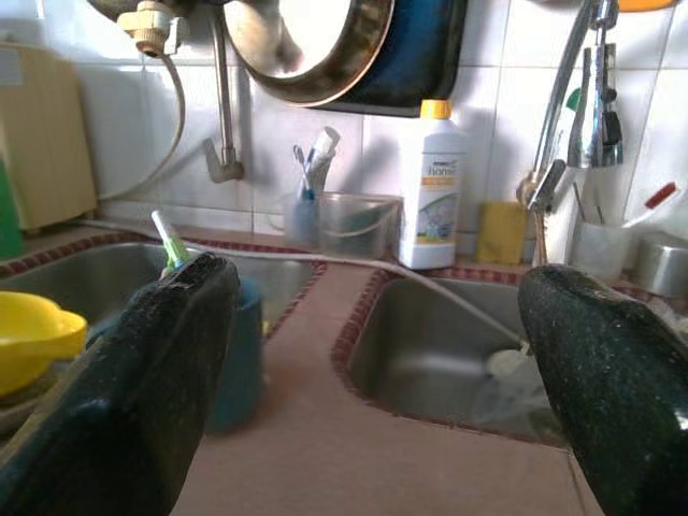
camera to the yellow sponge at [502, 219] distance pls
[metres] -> About 0.625 m.
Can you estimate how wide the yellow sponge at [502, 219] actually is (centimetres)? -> About 6.3 cm.
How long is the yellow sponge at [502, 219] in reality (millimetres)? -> About 89 mm.
